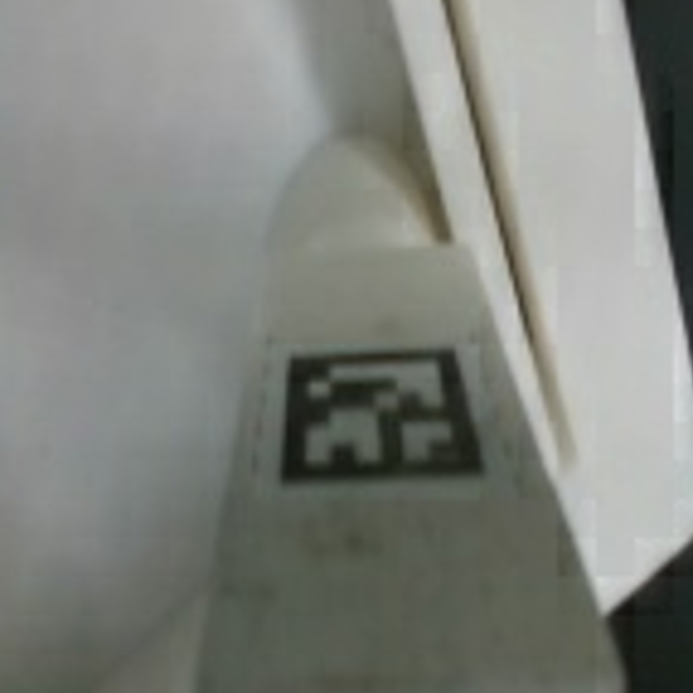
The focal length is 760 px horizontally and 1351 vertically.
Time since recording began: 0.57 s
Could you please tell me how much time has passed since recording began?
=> 0.57 s have passed since recording began.
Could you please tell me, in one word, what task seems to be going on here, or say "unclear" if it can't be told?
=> Unclear.
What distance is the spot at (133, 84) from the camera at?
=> about 5.5 inches
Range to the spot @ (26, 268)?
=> about 5.7 inches
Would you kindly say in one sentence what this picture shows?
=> It shows a blurry close-up of a pale grey tapered part bearing a black-and-white square marker, beside a white surface and a white angled object with a long groove.
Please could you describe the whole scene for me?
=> A pale grey, tapered part with a square black-and-white marker on it extends up from the bottom of the view, with a rounded whitish shape just beyond its tip. To the left is a smooth, plain whitish area, and to the right is a white, straight-edged object with a long narrow groove. Dark areas are visible at the right edge, and the whole image is rather blurry.
